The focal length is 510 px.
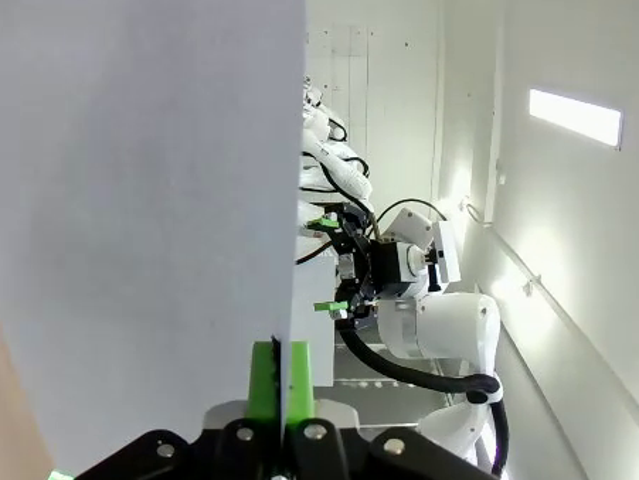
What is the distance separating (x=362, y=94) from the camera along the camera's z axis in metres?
5.072

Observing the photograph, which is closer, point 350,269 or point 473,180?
point 350,269

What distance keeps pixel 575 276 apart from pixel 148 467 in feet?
9.727

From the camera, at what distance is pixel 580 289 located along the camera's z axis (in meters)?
2.610

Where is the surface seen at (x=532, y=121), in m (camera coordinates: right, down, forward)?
(1.406, -0.756, 3.109)

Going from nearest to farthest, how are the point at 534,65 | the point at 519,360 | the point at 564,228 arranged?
the point at 564,228 < the point at 534,65 < the point at 519,360

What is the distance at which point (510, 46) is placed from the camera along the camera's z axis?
328.9cm

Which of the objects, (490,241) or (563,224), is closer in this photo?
(563,224)

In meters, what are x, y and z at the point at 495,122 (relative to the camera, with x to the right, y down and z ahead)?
(1.361, -0.880, 3.712)

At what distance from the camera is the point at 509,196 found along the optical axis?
11.735 feet

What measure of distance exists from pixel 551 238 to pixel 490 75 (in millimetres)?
1469

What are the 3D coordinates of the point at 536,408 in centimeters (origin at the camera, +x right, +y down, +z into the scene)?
(145.7, 112.1, 309.1)

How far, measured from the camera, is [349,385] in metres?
5.126

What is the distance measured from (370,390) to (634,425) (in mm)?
3297

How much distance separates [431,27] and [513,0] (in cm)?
179.1

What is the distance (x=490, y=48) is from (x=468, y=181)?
126.0 cm

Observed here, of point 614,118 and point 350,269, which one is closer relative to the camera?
point 350,269

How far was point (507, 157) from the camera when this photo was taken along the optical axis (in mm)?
3552

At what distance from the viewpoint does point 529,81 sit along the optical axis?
3.084 metres

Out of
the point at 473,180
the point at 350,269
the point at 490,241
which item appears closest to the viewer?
the point at 350,269

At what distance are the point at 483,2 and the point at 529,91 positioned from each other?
1.077 metres

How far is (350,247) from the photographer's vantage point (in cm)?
61.8

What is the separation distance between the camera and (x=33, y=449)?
18.58 inches
